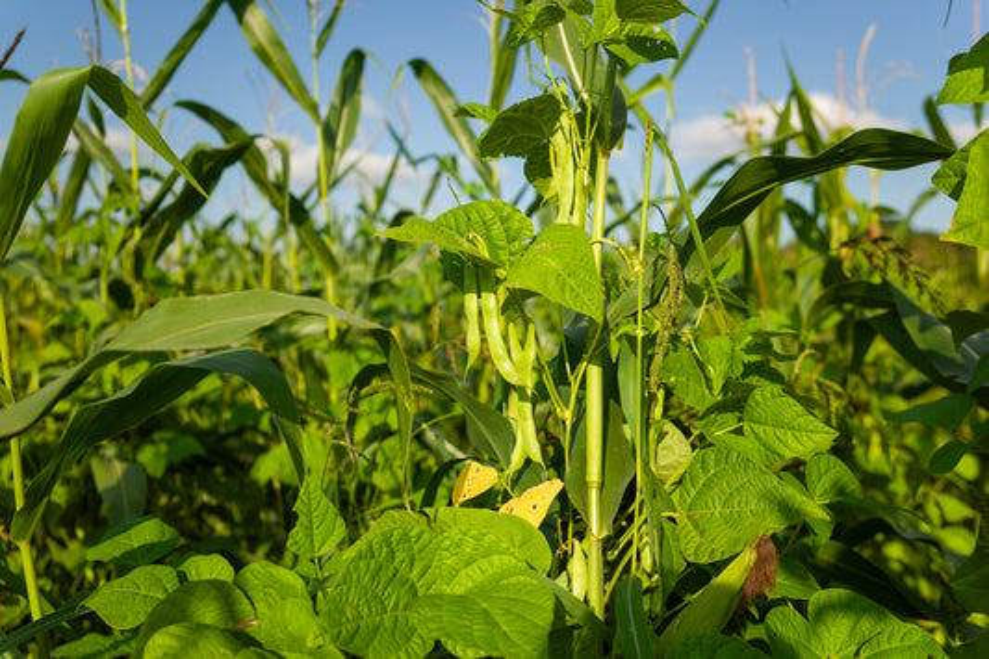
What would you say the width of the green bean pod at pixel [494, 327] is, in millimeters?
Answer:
Roughly 15 millimeters.
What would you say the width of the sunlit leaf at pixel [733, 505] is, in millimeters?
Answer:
Roughly 90 millimeters.
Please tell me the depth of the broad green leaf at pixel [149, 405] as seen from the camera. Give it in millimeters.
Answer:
That's 916 millimeters.
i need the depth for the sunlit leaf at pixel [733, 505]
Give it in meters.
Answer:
0.862 meters.
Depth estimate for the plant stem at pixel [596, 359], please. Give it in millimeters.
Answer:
It's 928 millimeters away.
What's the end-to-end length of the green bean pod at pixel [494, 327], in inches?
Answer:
It's about 4.4 inches long.
